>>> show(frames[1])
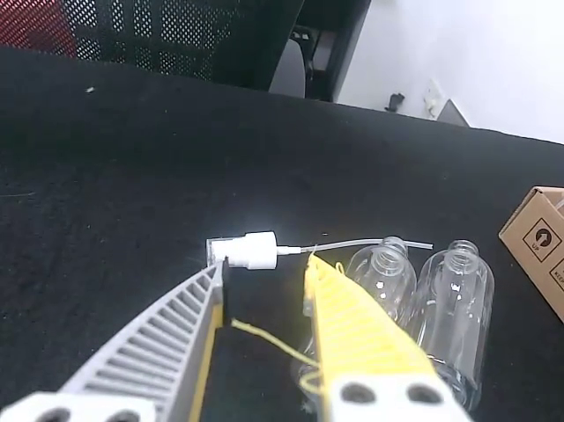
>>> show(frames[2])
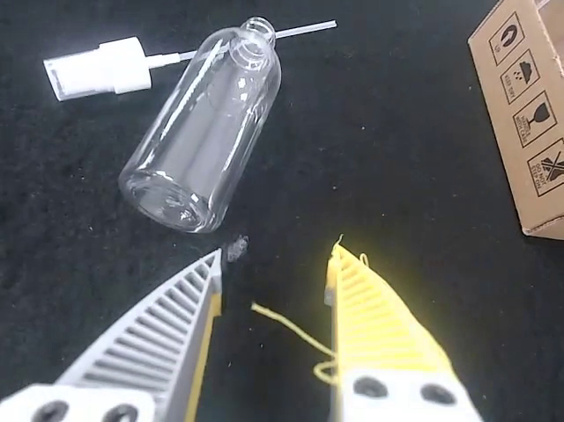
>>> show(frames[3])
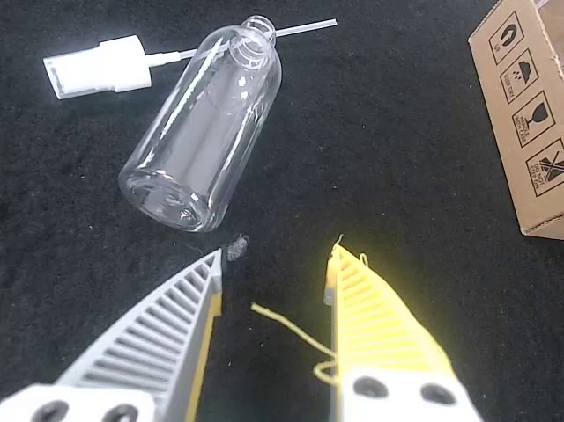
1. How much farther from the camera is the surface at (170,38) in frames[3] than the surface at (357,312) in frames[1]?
5.3 in
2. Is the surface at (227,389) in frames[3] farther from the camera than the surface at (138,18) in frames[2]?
No
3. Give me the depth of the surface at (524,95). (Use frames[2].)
About 9.6 in
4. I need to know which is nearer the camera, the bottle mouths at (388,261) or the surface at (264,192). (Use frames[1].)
The bottle mouths at (388,261)
